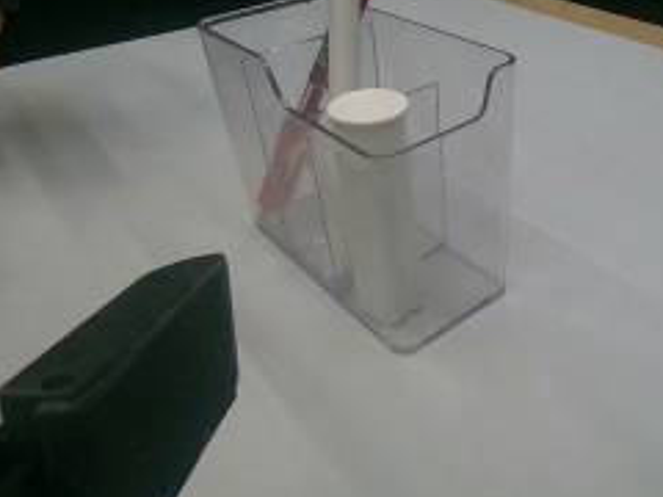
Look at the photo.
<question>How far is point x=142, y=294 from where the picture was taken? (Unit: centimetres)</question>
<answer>The depth is 8.3 cm.</answer>
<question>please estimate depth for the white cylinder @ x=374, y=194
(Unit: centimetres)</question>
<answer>Maybe 18.5 cm.</answer>
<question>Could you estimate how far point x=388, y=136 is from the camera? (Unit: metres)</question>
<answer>It's roughly 0.192 m from the lens.</answer>
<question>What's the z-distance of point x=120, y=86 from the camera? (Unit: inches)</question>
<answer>Point x=120, y=86 sits about 19.7 in away.</answer>
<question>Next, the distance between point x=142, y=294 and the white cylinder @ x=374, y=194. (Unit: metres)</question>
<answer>Straight line: 0.112 m.</answer>
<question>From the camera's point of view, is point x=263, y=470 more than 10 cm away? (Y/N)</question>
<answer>Y.</answer>
